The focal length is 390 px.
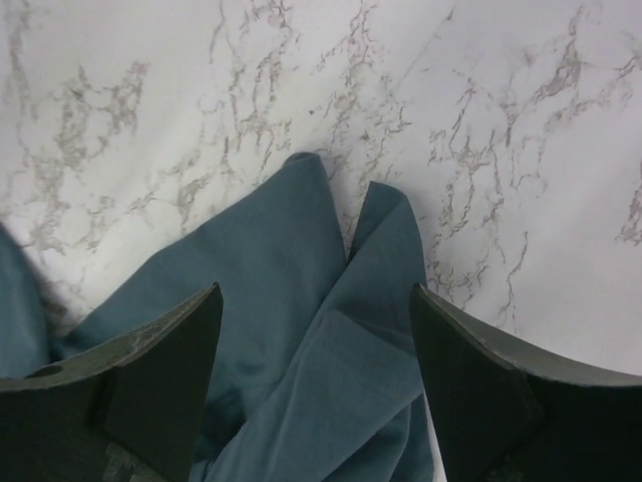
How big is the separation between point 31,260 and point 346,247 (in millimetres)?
237

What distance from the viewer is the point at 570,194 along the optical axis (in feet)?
0.704

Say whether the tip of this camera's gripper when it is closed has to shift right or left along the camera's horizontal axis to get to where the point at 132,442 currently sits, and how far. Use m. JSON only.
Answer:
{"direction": "left", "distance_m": 0.036}

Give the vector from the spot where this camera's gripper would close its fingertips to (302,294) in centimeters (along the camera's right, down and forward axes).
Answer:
(-0.7, 0.8, 6.7)

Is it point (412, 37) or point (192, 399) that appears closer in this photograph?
point (192, 399)

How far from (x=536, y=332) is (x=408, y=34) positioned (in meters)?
0.187

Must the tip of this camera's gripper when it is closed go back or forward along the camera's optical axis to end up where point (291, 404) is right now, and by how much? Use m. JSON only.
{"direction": "forward", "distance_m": 0.041}

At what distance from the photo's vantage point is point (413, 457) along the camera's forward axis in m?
0.230

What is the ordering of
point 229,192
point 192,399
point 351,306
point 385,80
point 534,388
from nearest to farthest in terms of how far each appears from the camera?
point 534,388 < point 192,399 < point 351,306 < point 385,80 < point 229,192

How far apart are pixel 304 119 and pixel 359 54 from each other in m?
0.051

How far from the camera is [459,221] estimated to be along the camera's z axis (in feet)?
0.744

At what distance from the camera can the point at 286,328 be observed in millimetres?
213

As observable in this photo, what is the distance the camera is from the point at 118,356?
0.084m

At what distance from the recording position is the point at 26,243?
289 millimetres

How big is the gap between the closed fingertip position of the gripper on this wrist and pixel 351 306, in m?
0.065

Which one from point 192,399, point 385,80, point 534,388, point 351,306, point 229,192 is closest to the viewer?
point 534,388

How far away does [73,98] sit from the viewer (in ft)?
0.905

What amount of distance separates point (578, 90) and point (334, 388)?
0.671 feet

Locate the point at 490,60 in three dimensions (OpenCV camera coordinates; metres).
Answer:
(0.097, -0.102, 0.220)

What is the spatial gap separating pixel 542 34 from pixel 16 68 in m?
0.352

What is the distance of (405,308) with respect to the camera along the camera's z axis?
0.695 feet

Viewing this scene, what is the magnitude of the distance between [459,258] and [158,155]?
8.09 inches

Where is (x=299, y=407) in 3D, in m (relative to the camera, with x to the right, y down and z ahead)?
(-0.010, 0.079, 0.188)

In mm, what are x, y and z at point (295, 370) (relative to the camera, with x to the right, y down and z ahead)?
(-12, 67, 205)

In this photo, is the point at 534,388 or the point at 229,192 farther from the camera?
the point at 229,192

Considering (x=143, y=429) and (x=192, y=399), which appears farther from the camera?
(x=192, y=399)

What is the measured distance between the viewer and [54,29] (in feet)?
0.907
